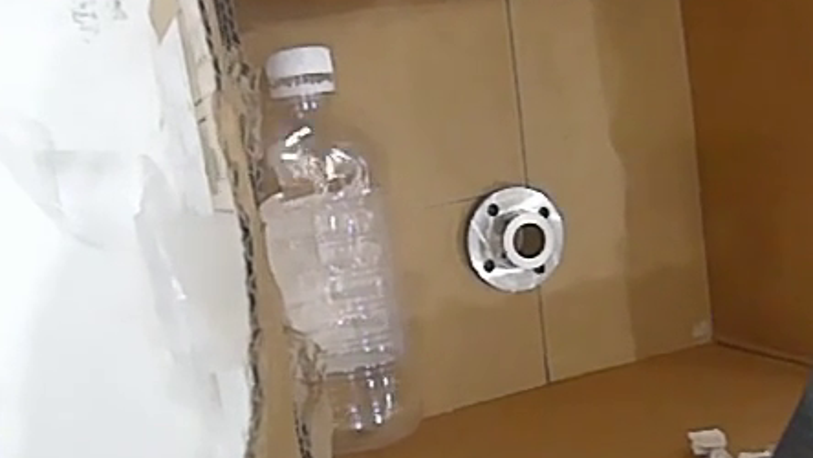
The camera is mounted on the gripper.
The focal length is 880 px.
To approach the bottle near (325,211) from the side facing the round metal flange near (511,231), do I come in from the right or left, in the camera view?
right

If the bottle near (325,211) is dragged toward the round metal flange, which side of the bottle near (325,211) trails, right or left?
left

